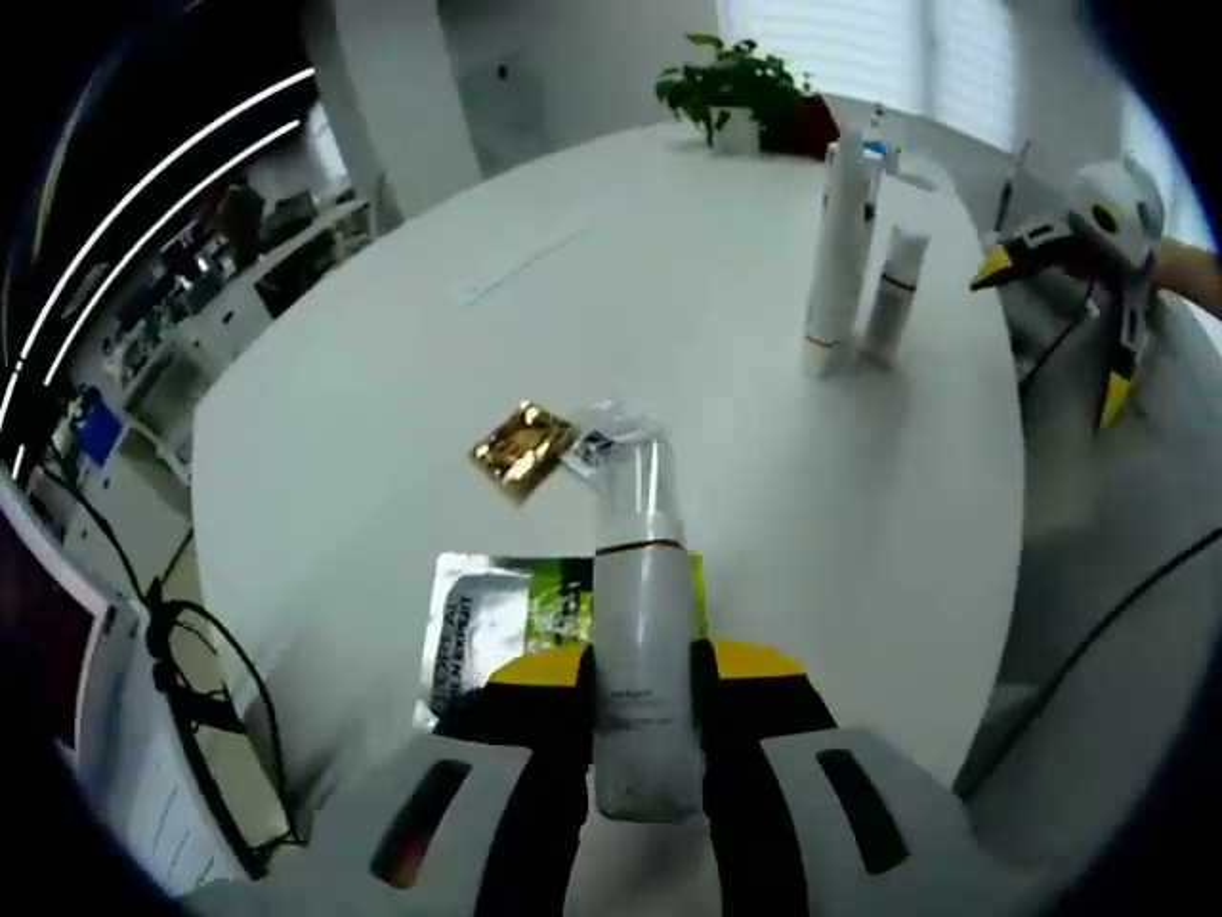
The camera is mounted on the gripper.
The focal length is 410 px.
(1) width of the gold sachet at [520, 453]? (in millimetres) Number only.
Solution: 63
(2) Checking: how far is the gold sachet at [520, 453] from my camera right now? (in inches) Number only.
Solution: 11.0
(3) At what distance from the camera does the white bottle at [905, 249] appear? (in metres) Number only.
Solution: 0.198
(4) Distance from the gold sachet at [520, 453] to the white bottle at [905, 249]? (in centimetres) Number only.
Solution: 31.1
